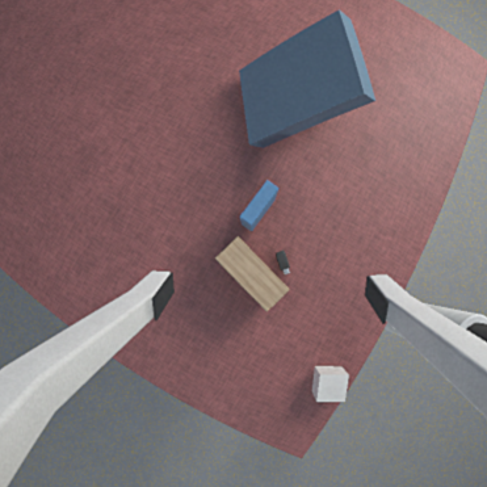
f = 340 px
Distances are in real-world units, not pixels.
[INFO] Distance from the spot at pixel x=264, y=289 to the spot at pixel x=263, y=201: 10.9 cm
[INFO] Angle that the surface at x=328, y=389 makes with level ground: 0 degrees
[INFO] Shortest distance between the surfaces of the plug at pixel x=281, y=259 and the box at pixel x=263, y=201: 4.6 cm
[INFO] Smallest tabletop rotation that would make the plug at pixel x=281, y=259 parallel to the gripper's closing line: 70 degrees
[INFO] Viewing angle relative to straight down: 4 degrees
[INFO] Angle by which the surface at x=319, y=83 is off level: 46 degrees
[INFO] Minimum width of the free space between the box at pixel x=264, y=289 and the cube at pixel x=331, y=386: 12.2 cm
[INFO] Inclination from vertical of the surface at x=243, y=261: 90 degrees
